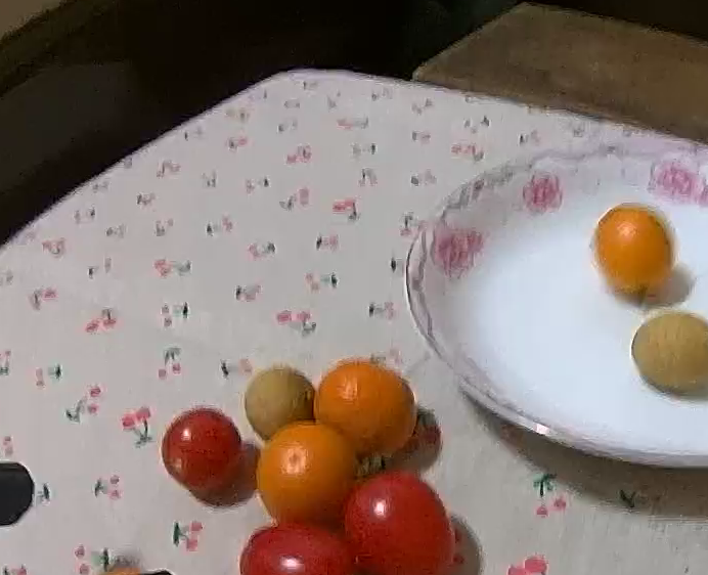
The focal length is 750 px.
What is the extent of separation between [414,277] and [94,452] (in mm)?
139

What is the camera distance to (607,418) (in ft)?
0.809

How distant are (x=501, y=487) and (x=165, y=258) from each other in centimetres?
20.6

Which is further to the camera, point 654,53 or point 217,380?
point 654,53

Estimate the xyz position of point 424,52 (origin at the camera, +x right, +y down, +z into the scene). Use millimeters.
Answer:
(74, -290, 909)

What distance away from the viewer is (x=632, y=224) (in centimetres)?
27.8

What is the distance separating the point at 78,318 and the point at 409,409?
0.584 feet

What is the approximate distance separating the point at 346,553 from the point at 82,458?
0.412 ft

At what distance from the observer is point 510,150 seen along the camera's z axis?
0.405m

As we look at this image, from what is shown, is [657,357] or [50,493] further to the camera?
[50,493]

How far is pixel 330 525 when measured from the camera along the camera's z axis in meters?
0.220

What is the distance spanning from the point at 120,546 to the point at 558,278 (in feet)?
0.653

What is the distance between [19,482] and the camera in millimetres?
203

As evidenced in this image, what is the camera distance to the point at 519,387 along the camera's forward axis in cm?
26.1

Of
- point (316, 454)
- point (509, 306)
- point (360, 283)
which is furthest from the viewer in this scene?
point (360, 283)

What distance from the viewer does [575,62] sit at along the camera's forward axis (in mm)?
488

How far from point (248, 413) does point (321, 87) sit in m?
0.303

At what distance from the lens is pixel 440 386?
276 millimetres

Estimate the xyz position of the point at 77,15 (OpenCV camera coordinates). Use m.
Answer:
(-0.194, -0.187, 0.472)

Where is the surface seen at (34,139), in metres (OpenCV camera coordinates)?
(-0.210, -0.101, 0.460)

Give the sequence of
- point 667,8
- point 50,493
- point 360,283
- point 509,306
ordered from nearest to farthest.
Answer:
point 50,493
point 509,306
point 360,283
point 667,8

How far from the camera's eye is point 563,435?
0.210 metres

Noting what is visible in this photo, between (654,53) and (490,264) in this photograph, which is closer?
(490,264)
